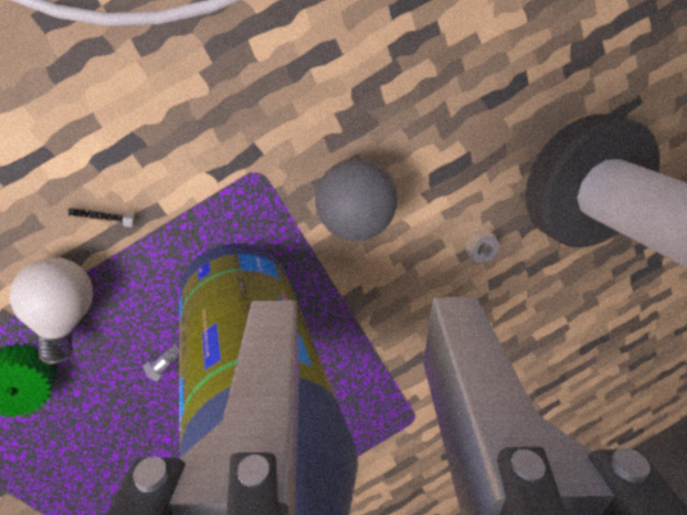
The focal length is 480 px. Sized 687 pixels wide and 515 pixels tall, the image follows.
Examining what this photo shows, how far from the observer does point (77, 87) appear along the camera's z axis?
0.744 ft

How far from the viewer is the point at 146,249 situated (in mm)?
273

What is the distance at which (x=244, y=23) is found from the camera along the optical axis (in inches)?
9.31

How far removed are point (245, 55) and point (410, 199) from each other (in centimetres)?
13.3

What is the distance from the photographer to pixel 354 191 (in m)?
0.251

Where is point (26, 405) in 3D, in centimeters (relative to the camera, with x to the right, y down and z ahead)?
(-18.4, 8.6, 27.3)

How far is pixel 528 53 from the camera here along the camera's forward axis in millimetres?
290

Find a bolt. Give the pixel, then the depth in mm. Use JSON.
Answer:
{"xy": [104, 215], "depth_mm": 253}

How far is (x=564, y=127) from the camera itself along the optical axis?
32.1 centimetres

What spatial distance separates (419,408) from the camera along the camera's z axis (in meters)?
0.403

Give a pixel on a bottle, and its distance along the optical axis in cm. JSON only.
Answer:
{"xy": [210, 372], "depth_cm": 19.5}

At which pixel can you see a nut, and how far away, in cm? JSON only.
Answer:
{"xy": [485, 250], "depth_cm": 34.4}

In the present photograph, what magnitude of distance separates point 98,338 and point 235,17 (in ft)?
0.663

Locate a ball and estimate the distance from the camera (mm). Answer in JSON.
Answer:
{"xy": [356, 199], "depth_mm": 251}

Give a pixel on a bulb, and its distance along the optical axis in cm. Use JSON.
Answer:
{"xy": [51, 304], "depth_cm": 23.3}

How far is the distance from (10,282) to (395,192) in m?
0.218

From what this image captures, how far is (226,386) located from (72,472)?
22.5 cm

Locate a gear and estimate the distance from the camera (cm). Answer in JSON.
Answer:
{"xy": [14, 381], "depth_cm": 26.5}

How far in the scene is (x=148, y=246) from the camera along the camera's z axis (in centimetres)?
27.3

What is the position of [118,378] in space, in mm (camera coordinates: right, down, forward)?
(-144, 78, 306)
